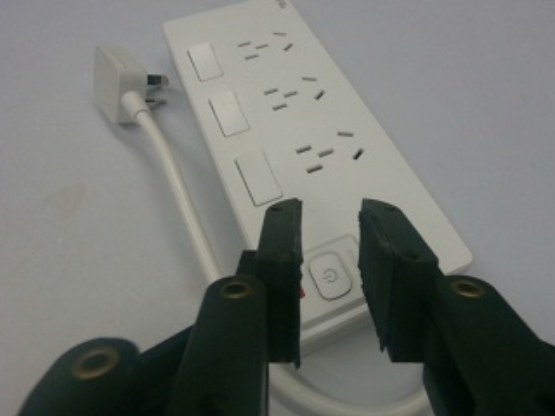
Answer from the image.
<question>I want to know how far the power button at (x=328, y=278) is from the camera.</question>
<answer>0.148 m</answer>
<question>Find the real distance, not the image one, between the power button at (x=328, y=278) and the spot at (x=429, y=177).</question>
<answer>0.094 m</answer>
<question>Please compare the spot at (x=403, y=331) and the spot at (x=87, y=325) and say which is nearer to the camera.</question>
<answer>The spot at (x=403, y=331)</answer>
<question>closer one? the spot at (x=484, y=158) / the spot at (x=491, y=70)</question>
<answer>The spot at (x=484, y=158)</answer>
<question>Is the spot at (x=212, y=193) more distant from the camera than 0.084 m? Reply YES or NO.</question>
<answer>YES</answer>
